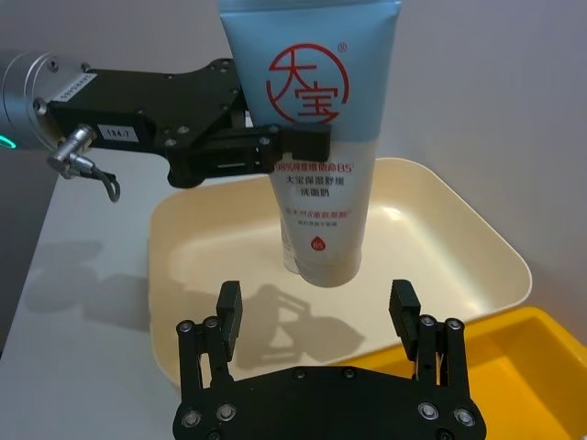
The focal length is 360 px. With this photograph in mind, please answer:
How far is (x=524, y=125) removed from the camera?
327 mm

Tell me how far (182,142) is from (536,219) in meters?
0.326

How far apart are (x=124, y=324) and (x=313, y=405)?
1.079 feet

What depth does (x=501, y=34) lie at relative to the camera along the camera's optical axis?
0.333 m

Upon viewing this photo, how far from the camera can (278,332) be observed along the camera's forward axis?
375 mm

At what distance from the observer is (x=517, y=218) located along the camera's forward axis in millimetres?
352

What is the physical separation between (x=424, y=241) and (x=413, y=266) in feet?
0.153

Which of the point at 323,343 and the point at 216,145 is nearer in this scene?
the point at 216,145

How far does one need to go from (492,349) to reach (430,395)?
26.5 cm

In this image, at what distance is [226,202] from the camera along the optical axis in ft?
1.480

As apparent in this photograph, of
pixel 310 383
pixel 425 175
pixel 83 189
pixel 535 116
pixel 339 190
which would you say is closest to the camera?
pixel 310 383

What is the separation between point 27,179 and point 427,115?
0.727 m

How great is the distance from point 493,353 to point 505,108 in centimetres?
23.4

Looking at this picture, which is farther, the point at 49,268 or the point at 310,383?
the point at 49,268

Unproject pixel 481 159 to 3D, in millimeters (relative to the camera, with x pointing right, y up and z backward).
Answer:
(200, 66, -386)

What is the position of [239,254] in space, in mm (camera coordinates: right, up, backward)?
(-70, -43, -455)

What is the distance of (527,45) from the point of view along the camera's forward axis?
0.309m

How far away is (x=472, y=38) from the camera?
0.365m

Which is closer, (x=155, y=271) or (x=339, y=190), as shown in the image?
(x=339, y=190)

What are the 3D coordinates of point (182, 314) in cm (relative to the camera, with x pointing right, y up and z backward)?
(-12.1, -10.2, -38.6)

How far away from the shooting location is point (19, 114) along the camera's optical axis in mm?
180

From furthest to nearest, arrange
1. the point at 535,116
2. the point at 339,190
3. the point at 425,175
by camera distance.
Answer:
the point at 425,175 → the point at 535,116 → the point at 339,190

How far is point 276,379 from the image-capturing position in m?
0.119
